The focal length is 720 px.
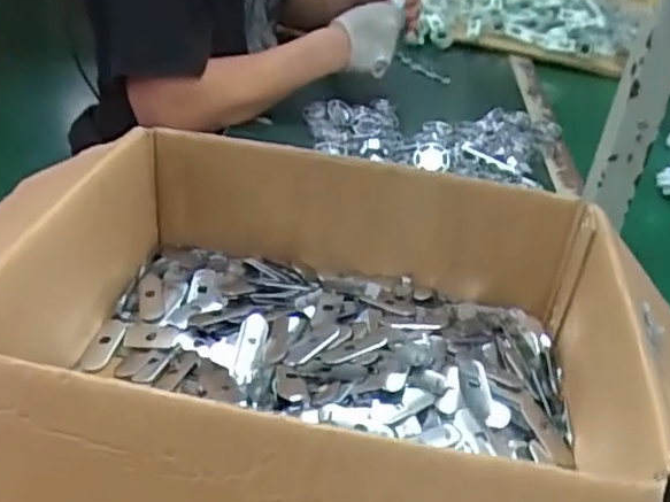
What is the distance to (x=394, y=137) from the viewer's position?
83.8 cm

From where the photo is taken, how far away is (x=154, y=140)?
56.3 centimetres

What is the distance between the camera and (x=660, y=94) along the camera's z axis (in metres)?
0.63

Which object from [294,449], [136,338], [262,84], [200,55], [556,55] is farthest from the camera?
[556,55]

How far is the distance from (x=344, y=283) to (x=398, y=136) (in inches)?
12.81

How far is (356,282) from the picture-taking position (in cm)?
56.7

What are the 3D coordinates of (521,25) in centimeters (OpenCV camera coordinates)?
(33.1, -40.0, 129.6)

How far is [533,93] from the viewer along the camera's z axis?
1.08 metres

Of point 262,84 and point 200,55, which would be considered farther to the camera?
point 262,84

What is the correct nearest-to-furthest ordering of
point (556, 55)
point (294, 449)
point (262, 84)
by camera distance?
1. point (294, 449)
2. point (262, 84)
3. point (556, 55)

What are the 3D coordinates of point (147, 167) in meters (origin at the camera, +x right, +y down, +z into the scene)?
(-0.144, -0.064, 0.558)

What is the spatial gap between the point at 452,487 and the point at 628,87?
46.5 cm

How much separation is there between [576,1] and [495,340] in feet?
3.17

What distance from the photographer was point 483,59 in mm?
1278

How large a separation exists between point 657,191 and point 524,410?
0.50m

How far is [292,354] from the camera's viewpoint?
1.621ft

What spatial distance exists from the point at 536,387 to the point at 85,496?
0.30 m

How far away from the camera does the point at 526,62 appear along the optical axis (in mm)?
1228

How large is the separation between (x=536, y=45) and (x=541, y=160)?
43.0 centimetres

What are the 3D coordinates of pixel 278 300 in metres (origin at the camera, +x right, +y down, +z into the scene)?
(-0.043, 0.038, 0.551)

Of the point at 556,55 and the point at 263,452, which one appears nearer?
the point at 263,452

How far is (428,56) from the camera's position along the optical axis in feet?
4.06

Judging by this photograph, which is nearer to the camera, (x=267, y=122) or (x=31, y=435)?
(x=31, y=435)
